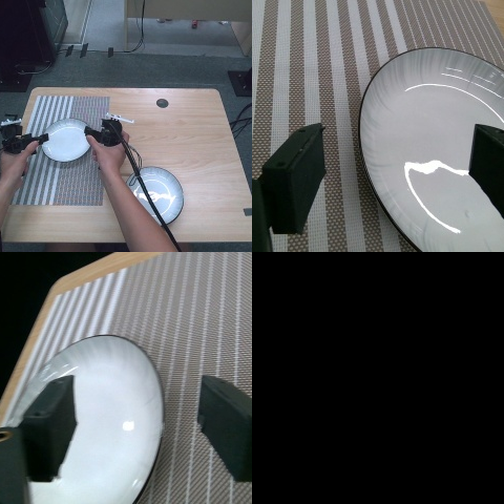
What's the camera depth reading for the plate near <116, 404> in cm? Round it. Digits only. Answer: 21
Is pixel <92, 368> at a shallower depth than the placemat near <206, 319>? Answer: no
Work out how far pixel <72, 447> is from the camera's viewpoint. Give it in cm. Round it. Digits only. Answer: 22
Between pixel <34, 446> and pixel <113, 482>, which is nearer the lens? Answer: pixel <34, 446>
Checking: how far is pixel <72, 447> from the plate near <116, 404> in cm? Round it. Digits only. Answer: 6
